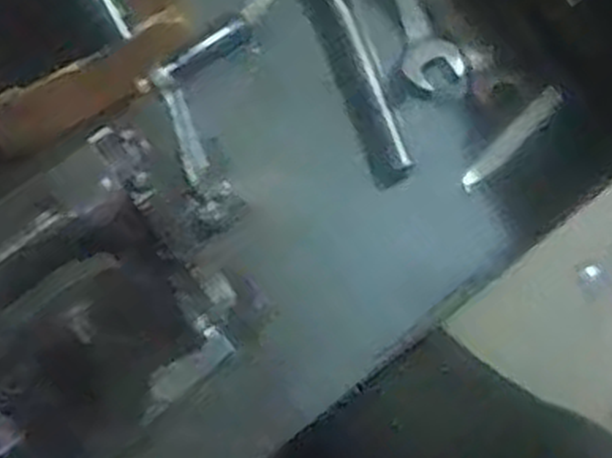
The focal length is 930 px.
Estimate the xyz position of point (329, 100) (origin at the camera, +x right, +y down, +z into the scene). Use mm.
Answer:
(14, -73, 521)

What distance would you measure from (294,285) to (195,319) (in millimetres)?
55

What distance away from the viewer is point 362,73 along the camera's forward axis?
52.5 centimetres

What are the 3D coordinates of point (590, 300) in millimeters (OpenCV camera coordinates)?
(345, 87, 1111)

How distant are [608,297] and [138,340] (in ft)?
2.543

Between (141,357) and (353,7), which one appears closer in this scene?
(141,357)

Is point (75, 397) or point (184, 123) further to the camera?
point (75, 397)

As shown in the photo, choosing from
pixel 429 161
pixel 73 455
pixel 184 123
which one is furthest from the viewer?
pixel 429 161

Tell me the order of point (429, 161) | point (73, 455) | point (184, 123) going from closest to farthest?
point (184, 123)
point (73, 455)
point (429, 161)

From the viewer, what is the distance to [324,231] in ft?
1.660

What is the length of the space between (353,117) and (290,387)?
0.151 meters

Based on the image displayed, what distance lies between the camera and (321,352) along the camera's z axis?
48.8 cm

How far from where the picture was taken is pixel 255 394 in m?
0.479

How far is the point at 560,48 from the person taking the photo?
1.715ft

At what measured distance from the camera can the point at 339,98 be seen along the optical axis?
1.712 feet

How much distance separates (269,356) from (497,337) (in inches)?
27.07

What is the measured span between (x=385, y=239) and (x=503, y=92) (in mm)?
110

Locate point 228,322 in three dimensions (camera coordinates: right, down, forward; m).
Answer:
(-0.039, 0.047, 0.485)

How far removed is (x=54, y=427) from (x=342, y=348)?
0.143 meters

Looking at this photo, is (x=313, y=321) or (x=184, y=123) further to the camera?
(x=313, y=321)

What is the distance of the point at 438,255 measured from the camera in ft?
1.650

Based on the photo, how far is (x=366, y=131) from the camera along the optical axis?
51.8 centimetres

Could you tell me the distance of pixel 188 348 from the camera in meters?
0.480
